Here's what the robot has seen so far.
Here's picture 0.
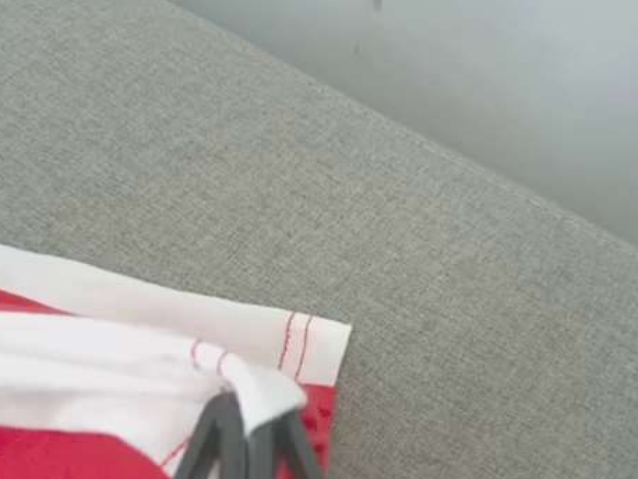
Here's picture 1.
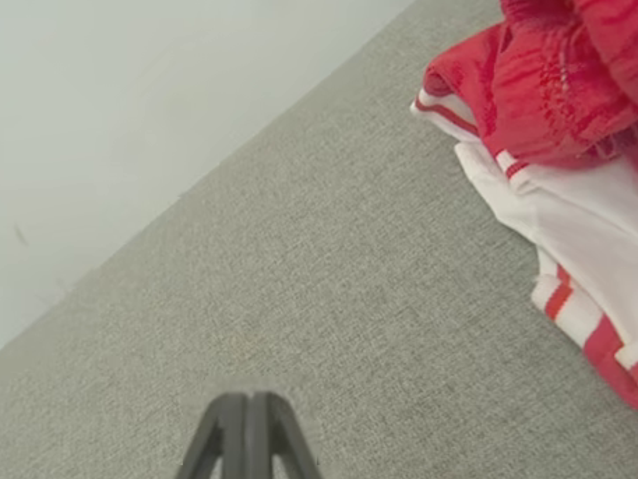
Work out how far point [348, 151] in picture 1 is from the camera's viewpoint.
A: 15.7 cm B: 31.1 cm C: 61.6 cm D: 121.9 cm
B

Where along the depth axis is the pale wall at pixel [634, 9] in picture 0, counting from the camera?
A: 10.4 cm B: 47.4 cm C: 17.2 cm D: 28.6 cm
D

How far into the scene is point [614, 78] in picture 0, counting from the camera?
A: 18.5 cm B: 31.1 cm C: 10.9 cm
B

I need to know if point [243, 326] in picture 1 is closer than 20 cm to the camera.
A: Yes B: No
B

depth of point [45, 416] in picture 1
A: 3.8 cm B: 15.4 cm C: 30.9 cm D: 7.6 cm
C

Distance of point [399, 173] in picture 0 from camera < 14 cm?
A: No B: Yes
A

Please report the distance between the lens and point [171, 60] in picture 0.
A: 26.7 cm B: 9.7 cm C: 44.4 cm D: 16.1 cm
A

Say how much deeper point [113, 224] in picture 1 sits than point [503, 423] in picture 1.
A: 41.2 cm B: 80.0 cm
A

